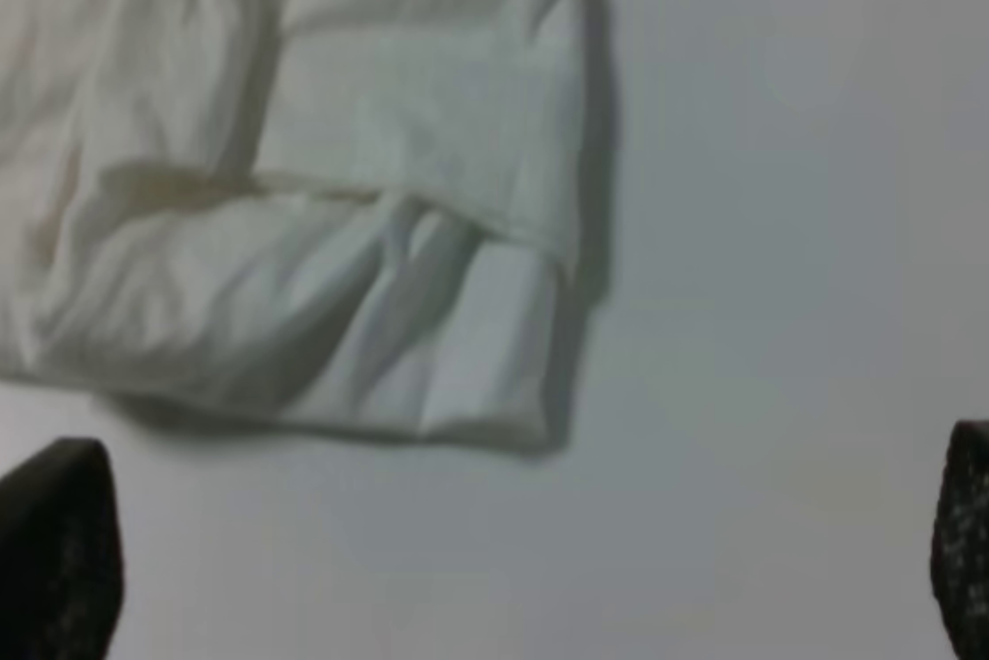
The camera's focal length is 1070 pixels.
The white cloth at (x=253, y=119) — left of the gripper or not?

Yes.

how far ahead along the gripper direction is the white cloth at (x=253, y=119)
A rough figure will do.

0.28 metres.

